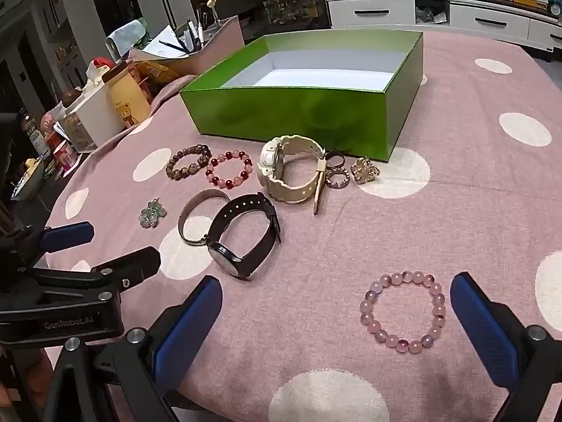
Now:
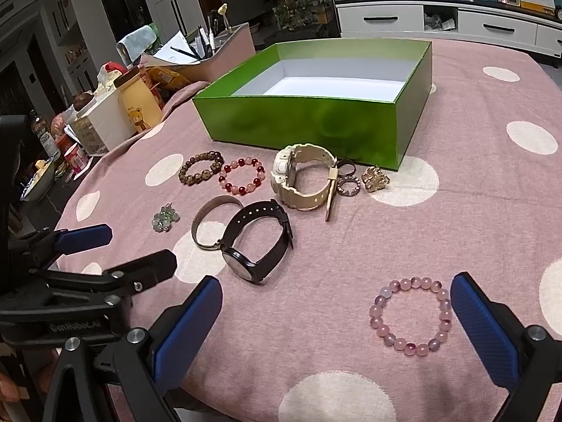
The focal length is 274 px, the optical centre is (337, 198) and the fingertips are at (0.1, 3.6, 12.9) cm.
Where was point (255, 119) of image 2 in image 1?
[243, 111]
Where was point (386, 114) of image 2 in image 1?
[376, 103]
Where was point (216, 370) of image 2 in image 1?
[204, 369]
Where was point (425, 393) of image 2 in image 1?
[418, 391]
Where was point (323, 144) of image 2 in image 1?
[312, 135]
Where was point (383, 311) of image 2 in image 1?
[374, 307]
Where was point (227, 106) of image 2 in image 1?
[214, 99]
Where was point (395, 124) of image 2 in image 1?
[385, 114]
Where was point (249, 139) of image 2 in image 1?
[236, 132]
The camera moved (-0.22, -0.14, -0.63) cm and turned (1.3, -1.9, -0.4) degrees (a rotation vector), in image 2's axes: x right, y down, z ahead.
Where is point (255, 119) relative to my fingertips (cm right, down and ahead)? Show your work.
Match in image 1: (243, 111)
Lens distortion: small
With the camera's turn undone = (243, 111) rotated by (-1.3, 1.9, 0.4) degrees = (254, 118)
Shift in x = 254 - 255 = -1 px, too small to triangulate
Estimated depth ≈ 29.2 cm
Right of the camera ≈ -9.3 cm
Down from the camera ≈ -8.9 cm
From the fingertips = (right, down, depth) - fingertips = (-9.3, -8.9, 29.2) - (0.1, 3.6, 12.9) = (-9.4, -12.5, 16.3) cm
Between the fingers? no
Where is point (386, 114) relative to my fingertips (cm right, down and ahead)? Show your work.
Match in image 1: (376, 103)
Lens distortion: small
With the camera's turn undone = (376, 103) rotated by (-1.3, 1.9, 0.4) degrees = (386, 110)
Shift in y = 110 - 114 = -4 px, too small to triangulate
Estimated depth ≈ 21.7 cm
Right of the camera ≈ 4.1 cm
Down from the camera ≈ -7.0 cm
From the fingertips = (right, down, depth) - fingertips = (4.1, -7.0, 21.7) - (0.1, 3.6, 12.9) = (4.0, -10.6, 8.8) cm
Between the fingers? no
